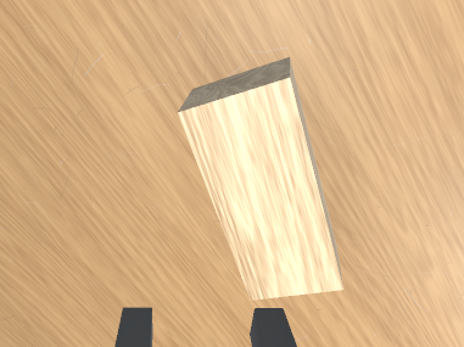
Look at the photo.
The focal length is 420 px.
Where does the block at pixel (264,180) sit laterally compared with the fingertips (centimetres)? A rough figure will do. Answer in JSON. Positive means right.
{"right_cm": 3}

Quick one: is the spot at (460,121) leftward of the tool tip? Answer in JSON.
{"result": false}

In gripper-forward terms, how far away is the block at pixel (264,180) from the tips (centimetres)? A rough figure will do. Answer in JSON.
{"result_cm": 7}

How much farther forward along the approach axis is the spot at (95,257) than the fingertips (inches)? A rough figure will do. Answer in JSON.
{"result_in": 5}

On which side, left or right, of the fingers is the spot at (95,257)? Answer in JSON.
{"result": "left"}

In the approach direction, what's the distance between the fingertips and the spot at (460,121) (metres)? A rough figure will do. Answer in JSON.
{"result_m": 0.09}

